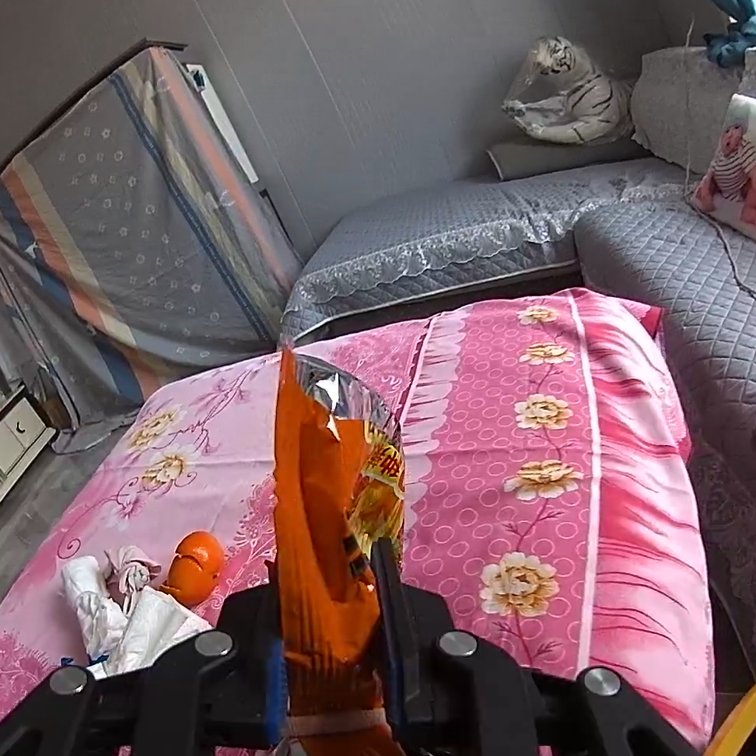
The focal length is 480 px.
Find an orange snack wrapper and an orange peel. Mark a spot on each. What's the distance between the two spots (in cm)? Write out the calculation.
Orange snack wrapper: at (329, 516), depth ≈ 9.6 cm
Orange peel: at (198, 559), depth ≈ 38.1 cm
Difference in the image plane ≈ 14.6 cm
Depth difference = 38.1 - 9.6 = 28.5 cm
Straight-line distance = sqrt(difference in the image plane^2 + depth difference^2) = sqrt(14.6^2 + 28.5^2) = 32.0 cm
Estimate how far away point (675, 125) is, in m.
1.154
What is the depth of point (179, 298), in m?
2.140
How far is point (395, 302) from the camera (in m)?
1.469
